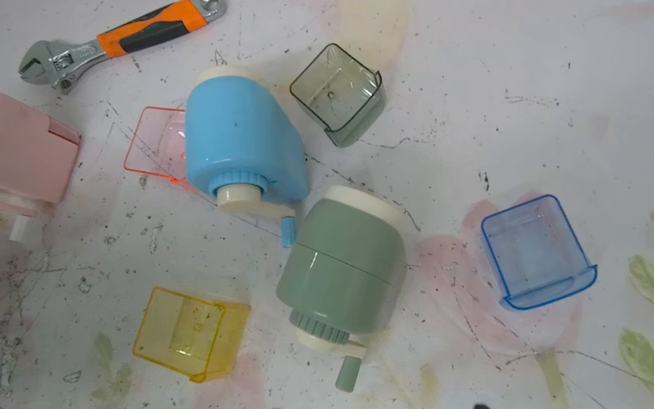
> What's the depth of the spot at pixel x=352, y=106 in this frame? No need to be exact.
31 cm
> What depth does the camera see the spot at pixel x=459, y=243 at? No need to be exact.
26 cm
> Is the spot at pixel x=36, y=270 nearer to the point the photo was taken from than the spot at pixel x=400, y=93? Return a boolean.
false
